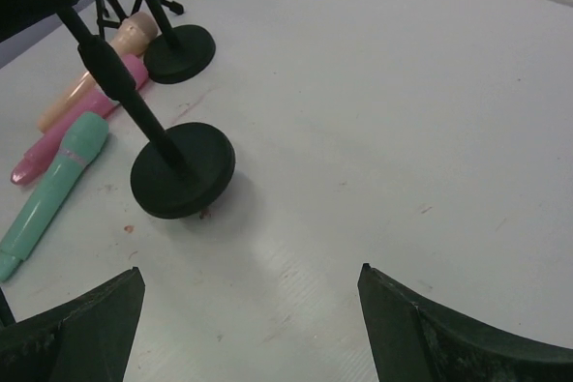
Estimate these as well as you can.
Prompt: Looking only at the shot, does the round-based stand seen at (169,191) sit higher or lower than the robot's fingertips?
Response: Higher.

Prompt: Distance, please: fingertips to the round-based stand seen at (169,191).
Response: 23.5 cm.

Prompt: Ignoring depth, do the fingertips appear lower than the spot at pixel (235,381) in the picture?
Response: No.

